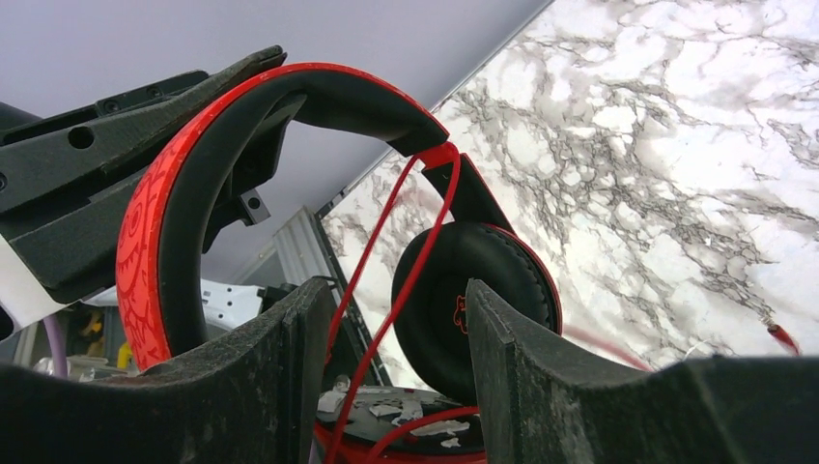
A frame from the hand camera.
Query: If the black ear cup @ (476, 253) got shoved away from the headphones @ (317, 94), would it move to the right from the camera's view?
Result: Yes.
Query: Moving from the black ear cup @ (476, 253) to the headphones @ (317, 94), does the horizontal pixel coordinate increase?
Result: No.
